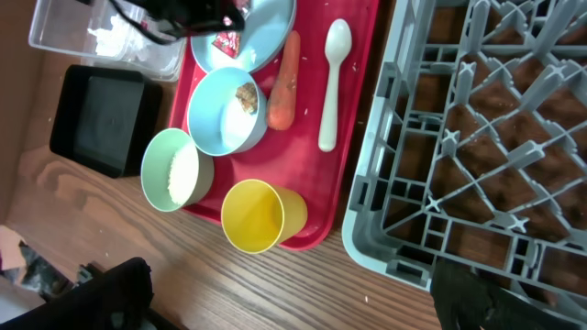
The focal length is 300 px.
(1) In the left-right direction, how far is the yellow cup near 263,207 from the fingers, in meters? A rough figure will do. Number only. Count right as positive.
Solution: -0.04
(2) Relative to the gripper, is the carrot near 282,99 on the left? Return a boolean.
Solution: True
(3) How far forward, along the gripper's axis, is the yellow cup near 263,207 from the tips of the jaws, in meters? A rough figure will do. Number only.
Solution: 0.24
(4) The red tray near 286,160 within 0.5 metres of the fingers' ends? Return a boolean.
Solution: True
(5) In the approach direction, what's the distance between the fingertips and the carrot near 282,99, in meters? A rough figure will do. Number only.
Solution: 0.29
